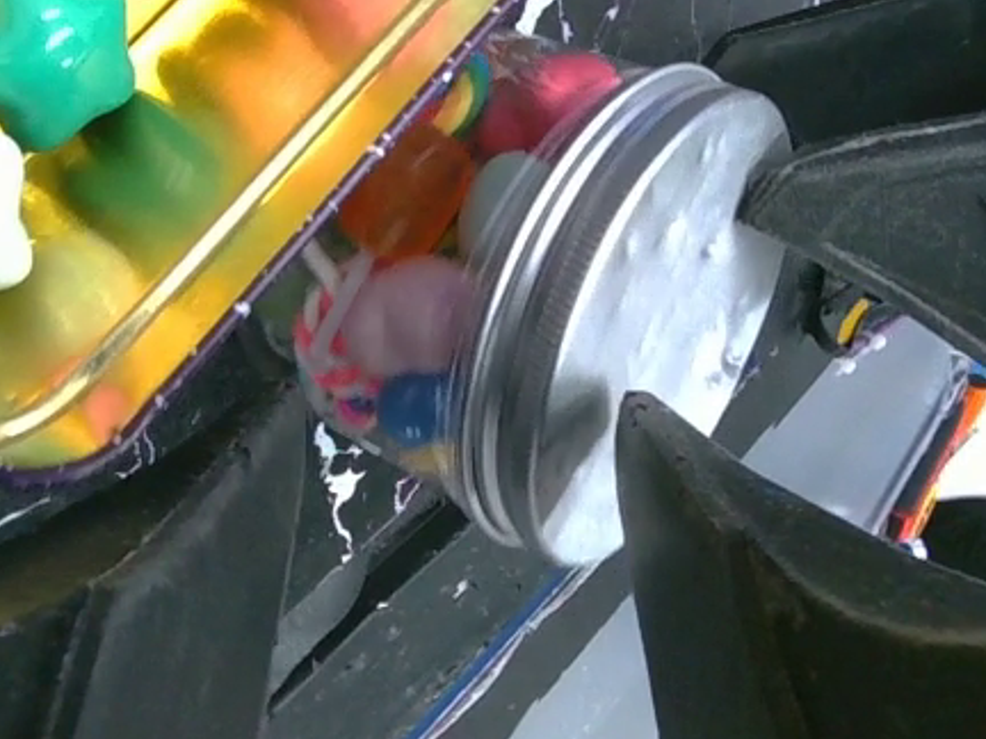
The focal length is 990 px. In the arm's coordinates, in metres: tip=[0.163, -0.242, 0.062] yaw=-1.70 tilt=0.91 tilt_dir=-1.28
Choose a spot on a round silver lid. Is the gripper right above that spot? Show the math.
Round silver lid: pixel (633, 277)
Going straight down, the gripper lands at: (454, 409)
Offset right in the image: about 0.018 m
Offset up in the image: about 0.022 m
Image right, in the arm's axes = (cos(yaw), sin(yaw)) = (cos(-1.70), sin(-1.70)) = (-0.129, -0.992)
Image up, in the arm's axes = (-sin(yaw), cos(yaw)) = (0.992, -0.129)
Move = offset right * image right + offset up * image up = 0.018 * (-0.129, -0.992) + 0.022 * (0.992, -0.129) = (0.020, -0.021) m
Target = tip + move = (0.163, -0.242) + (0.020, -0.021) = (0.183, -0.263) m
Distance to move = sqrt(0.020^2 + (-0.021)^2) = 0.029 m
Lined up (within 0.02 m)? 0.029 >= 0.02, so no
